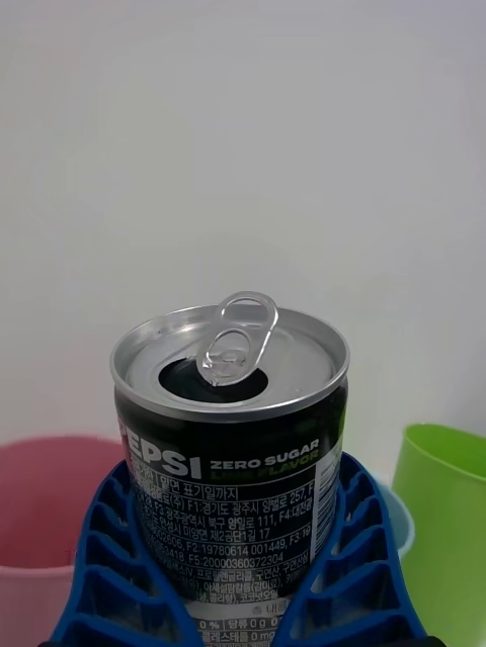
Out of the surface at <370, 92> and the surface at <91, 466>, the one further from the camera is the surface at <370, 92>.
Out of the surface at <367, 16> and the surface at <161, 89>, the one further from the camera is the surface at <367, 16>.
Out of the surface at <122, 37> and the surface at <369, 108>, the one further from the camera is the surface at <369, 108>.
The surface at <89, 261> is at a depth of 37 centimetres.
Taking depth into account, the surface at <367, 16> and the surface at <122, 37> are 31 centimetres apart.
